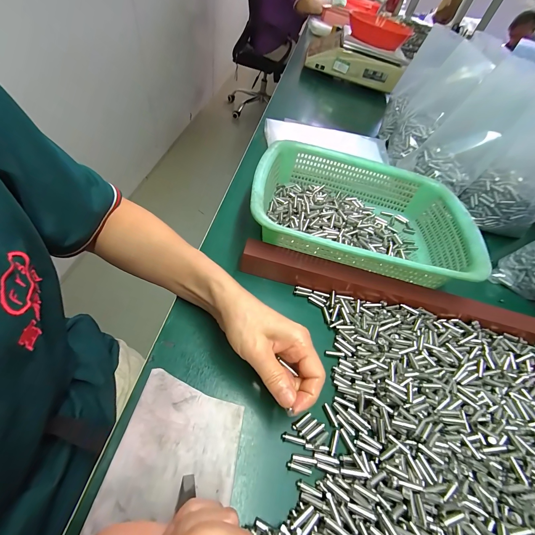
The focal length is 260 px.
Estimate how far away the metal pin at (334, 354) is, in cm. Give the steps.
Endpoints: (324, 353), (345, 355)
Physical size ~ 2.3 cm
Size in the image = sqrt((345 - 324)**2 + (355 - 353)**2) = 21 px
Depth = focal length * physical size / size in the image = 260 * 2.3 / 21 = 28.5 cm
